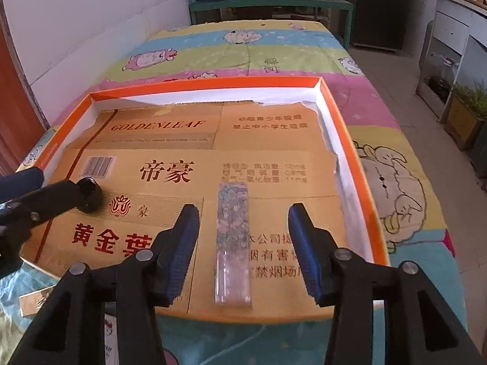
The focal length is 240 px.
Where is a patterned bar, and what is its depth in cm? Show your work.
Pixel: (232, 237)
Endpoints: (216, 244), (250, 244)
Apparent span = 250 − 216 = 34 px
Physical span ≈ 2.0 cm
Depth = focal length × physical span ÷ apparent span = 240 × 2.0 ÷ 34 = 14.1 cm
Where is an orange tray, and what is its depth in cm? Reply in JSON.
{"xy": [347, 141], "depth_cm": 17.3}
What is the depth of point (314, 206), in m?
0.16
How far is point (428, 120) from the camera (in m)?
1.06
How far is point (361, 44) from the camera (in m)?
1.85
